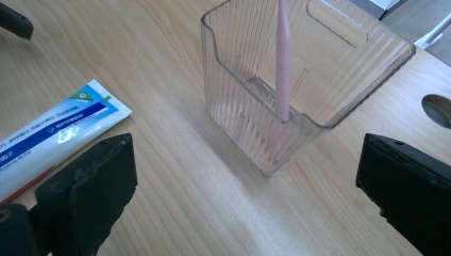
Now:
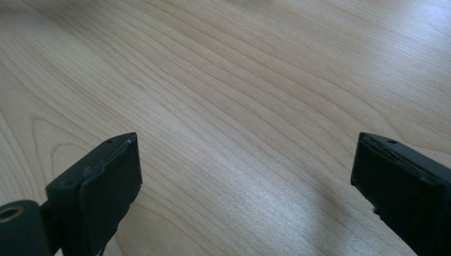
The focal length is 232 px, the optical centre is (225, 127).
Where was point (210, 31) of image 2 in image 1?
[208, 214]
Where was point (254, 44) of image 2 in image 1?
[243, 242]
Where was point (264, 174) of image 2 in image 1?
out of view
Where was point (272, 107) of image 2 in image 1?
out of view
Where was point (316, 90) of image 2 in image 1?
out of view
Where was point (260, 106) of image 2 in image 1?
out of view
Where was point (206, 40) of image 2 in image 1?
[203, 225]
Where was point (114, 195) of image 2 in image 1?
on the gripper
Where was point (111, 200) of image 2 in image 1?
on the gripper
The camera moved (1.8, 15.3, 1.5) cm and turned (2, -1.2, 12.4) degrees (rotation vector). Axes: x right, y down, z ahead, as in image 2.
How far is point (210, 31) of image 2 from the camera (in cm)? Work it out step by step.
In image 1: (208, 214)
Lens distortion: small
Without the rotation = (208, 214) rotated by (-2, 1.2, -12.4) degrees = (233, 224)
Parallax in y = 224 − 31 = 193 px
Pixels from centre = 224 − 127 = 97 px
Depth = (focal length × move down − pixels from centre × move ahead) / parallax = (232 × 15.3 − 97 × 1.5) / 193 = (3549.6 − 145.5) / 193 = 3404.1 / 193 = 17.6 cm
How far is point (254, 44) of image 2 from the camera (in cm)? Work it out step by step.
In image 1: (243, 242)
Lens distortion: small
Without the rotation = (243, 242) rotated by (-2, 1.2, -12.4) degrees = (274, 245)
Parallax in y = 245 − 44 = 201 px
Pixels from centre = 245 − 127 = 118 px
Depth = (focal length × move down − pixels from centre × move ahead) / parallax = (232 × 15.3 − 118 × 1.5) / 201 = (3549.6 − 177) / 201 = 3372.6 / 201 = 16.8 cm
